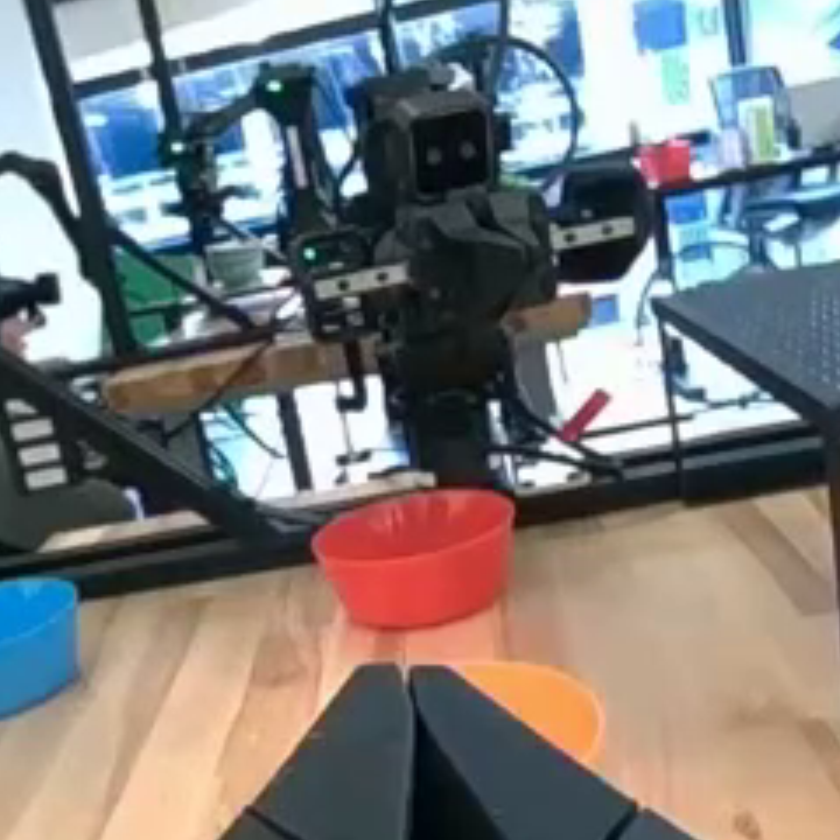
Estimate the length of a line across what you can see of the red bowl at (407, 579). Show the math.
Physical size ≈ 10.2 cm
Edge pixels: (329, 579), (508, 543)
Apparent size = √((508 − 329)² + (579 − 543)²) = 183 px
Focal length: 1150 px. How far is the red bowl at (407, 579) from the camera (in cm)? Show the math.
Depth = focal length × physical size / apparent size = 1150 × 10.2 / 183 = 64.1 cm
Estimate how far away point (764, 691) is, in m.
0.493
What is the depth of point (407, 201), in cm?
59.9
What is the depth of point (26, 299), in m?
2.122
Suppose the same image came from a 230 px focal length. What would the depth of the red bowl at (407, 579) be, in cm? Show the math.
Depth = focal length × physical size / apparent size = 230 × 10.2 / 183 = 12.8 cm
